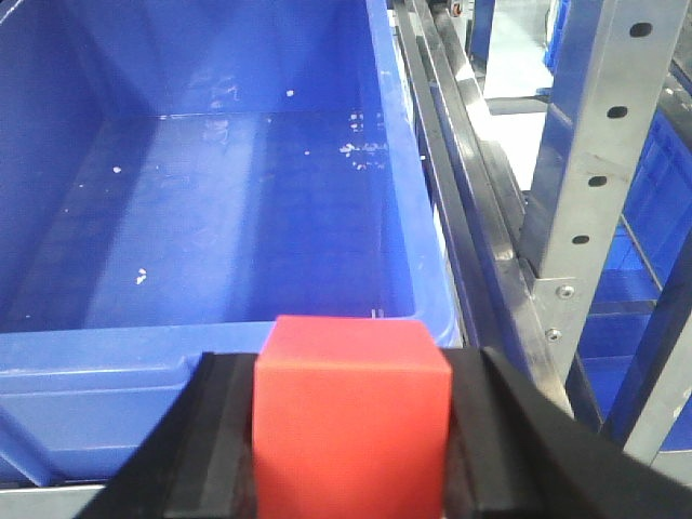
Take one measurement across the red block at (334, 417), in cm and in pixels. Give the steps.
Real size ~ 3.2 cm
Endpoints: (253, 417), (448, 417)
Size in the image = 448 - 253 = 195 px
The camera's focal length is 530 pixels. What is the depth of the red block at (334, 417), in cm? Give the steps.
Distance = focal length * real size / size in the image = 530 * 3.2 / 195 = 8.7 cm
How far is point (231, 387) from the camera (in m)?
0.096
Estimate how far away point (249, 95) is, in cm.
64.5
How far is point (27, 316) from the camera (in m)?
0.454
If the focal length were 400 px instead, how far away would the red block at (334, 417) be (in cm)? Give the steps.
Distance = focal length * real size / size in the image = 400 * 3.2 / 195 = 6.6 cm
